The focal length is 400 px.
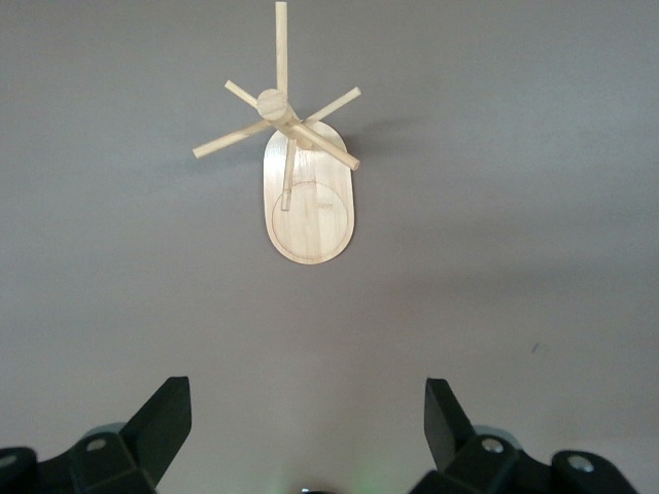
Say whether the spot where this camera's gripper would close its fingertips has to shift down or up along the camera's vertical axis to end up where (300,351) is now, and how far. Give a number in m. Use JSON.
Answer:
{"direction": "down", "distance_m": 0.104}

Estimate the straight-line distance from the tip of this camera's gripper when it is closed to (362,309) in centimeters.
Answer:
49.0

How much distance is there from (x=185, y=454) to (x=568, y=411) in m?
0.666

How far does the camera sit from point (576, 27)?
0.577 m

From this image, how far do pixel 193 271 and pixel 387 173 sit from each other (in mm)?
347

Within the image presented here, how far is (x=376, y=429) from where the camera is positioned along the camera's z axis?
683 mm

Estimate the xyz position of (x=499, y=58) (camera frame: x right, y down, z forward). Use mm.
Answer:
(247, -286, 586)

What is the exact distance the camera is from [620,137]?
59.9 centimetres

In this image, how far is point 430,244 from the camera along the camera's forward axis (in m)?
0.631

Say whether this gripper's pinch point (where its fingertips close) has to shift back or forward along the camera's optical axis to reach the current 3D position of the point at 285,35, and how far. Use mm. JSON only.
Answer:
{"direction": "forward", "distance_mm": 178}

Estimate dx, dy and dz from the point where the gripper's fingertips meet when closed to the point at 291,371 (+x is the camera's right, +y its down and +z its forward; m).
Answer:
(-0.058, 0.139, 0.505)

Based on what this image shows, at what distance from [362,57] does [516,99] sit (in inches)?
9.38

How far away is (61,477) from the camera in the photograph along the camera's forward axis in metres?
0.100

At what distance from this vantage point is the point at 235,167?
61.8cm

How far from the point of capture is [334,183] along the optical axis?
0.609m

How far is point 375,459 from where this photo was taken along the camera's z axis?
0.693 m

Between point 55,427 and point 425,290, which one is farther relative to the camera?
point 55,427

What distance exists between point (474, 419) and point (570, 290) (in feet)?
0.878

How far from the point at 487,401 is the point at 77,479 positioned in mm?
692

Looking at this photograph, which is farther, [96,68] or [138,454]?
[96,68]

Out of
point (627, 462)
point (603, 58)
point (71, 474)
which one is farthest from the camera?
point (627, 462)

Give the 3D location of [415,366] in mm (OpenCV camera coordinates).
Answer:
(138, 192, 663)

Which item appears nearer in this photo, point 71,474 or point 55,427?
point 71,474

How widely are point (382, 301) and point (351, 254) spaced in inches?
3.59

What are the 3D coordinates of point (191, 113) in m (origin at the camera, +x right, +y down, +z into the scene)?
(-0.216, -0.210, 0.606)

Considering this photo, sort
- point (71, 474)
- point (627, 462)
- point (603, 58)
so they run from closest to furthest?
point (71, 474)
point (603, 58)
point (627, 462)

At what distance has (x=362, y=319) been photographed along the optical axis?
2.140ft
